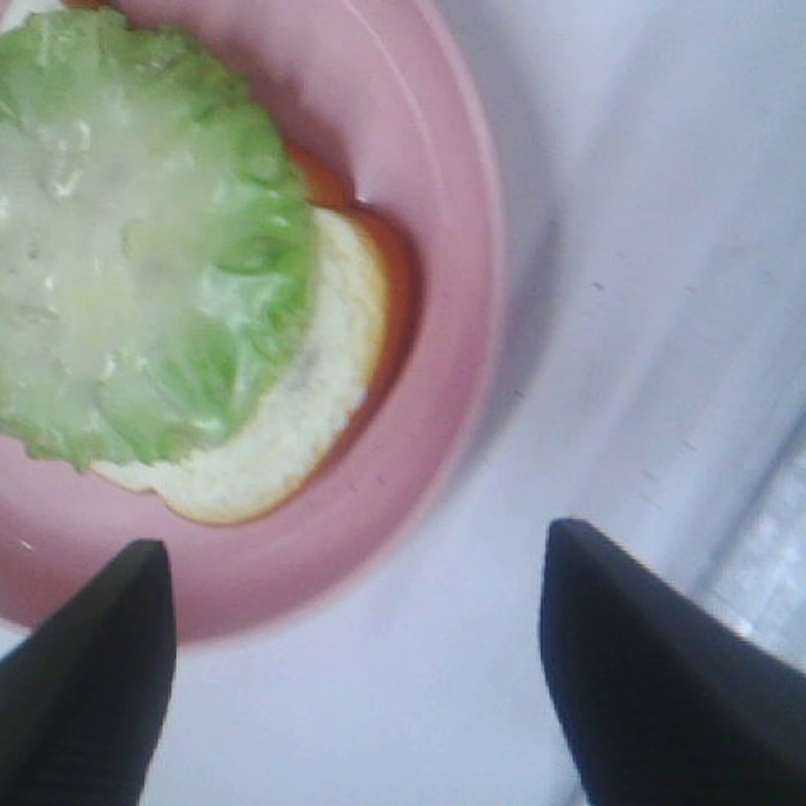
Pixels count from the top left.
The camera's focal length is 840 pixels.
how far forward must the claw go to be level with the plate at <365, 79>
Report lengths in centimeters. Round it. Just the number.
11

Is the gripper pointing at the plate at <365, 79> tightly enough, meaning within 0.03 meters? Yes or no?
No.

